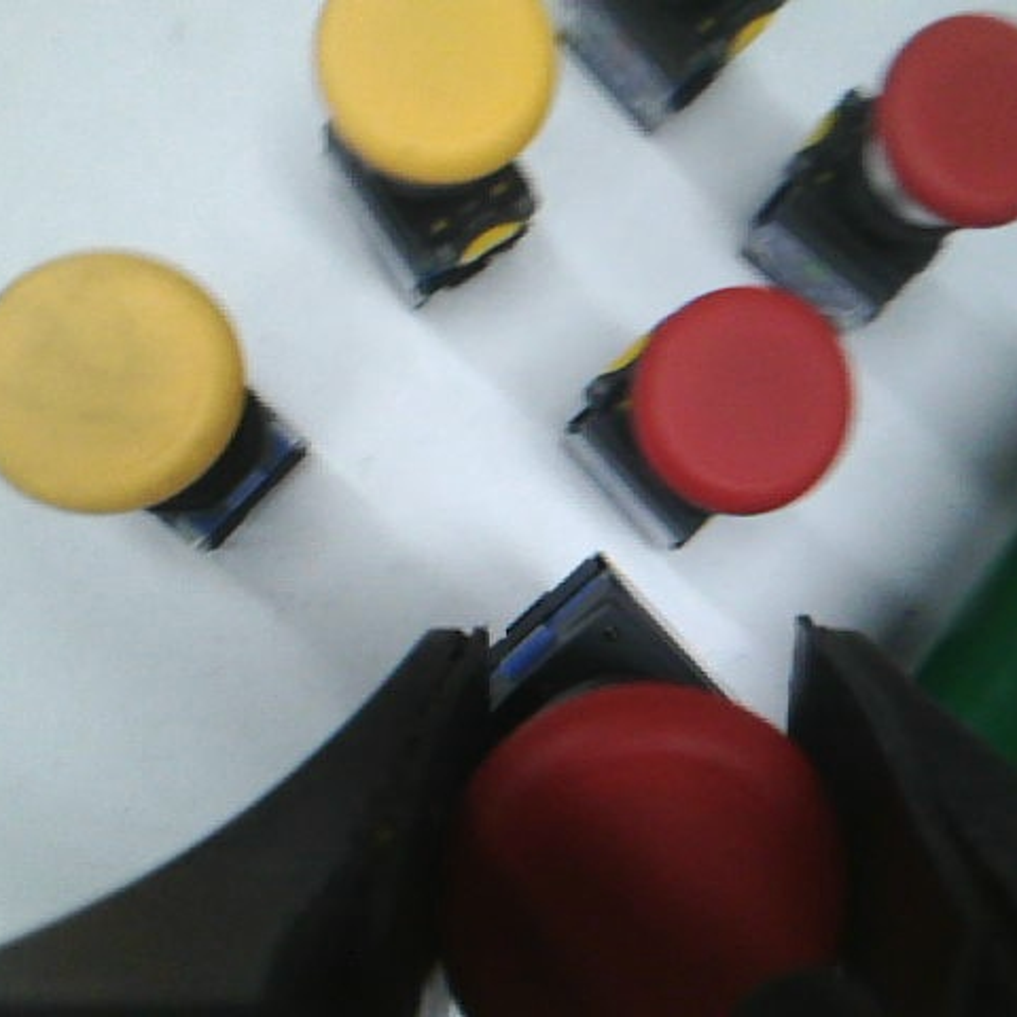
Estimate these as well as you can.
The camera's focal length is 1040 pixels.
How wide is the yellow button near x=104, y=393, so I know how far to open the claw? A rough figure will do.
38 millimeters
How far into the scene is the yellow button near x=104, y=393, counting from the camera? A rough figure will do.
151 millimeters
